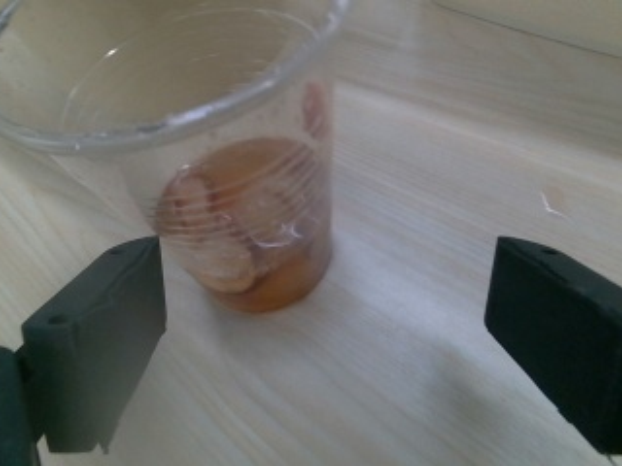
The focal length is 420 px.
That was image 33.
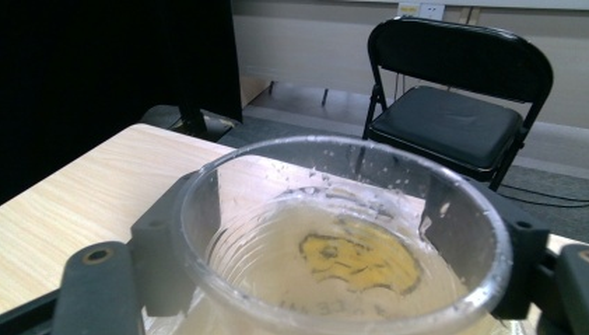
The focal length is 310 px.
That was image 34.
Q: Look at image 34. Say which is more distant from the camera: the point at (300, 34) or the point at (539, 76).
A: Looking at the point at (300, 34) and the point at (539, 76), the one further back is the point at (300, 34).
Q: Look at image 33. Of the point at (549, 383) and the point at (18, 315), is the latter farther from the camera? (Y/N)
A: Y
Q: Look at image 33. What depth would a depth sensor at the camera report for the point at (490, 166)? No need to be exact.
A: The point at (490, 166) has a depth from the camera of 17 cm.
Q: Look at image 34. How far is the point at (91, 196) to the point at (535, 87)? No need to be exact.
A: As the crow flies, the point at (91, 196) to the point at (535, 87) is 92 cm.
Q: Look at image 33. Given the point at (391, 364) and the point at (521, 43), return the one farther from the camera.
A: Comparing the point at (521, 43) and the point at (391, 364), the more distant object is the point at (521, 43).
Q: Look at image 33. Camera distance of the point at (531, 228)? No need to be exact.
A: From where the picture was taken, the point at (531, 228) is about 15 cm away.
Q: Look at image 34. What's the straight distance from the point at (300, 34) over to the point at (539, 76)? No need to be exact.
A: The direct distance between the point at (300, 34) and the point at (539, 76) works out to 114 cm.
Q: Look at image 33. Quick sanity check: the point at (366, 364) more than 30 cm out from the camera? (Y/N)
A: N
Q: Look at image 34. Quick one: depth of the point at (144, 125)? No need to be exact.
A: From where the picture was taken, the point at (144, 125) is about 63 cm away.
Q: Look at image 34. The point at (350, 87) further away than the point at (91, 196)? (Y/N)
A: Y
